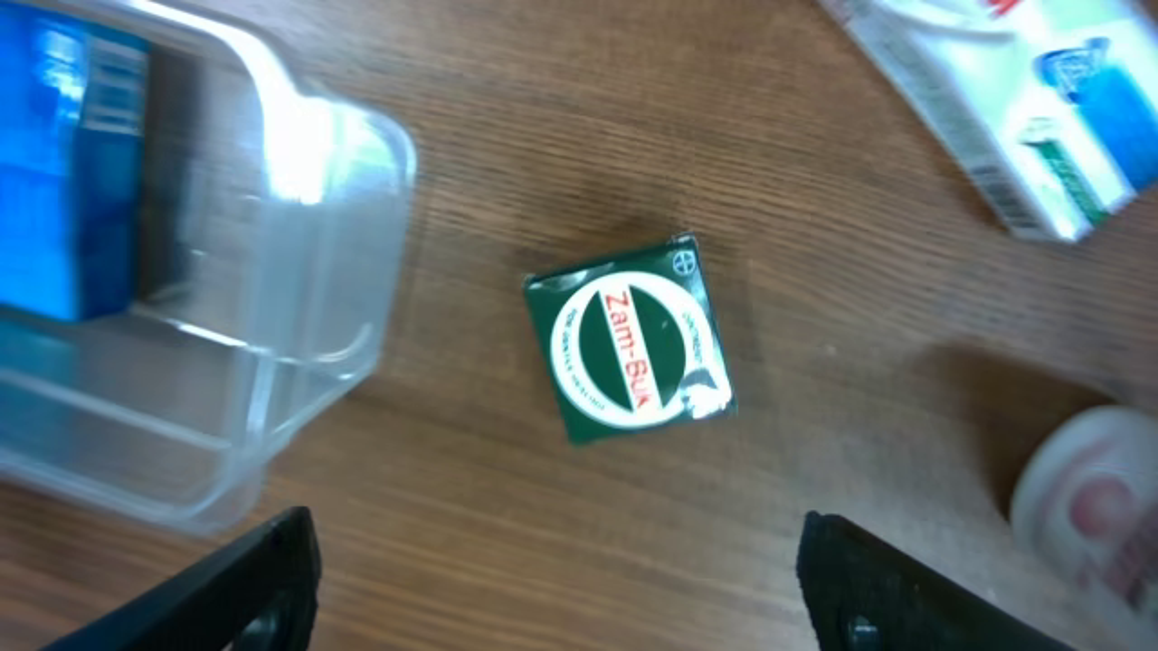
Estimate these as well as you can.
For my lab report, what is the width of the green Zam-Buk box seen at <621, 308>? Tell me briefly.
Probably around 5.7 centimeters.

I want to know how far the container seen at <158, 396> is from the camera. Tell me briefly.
Close to 26.1 centimeters.

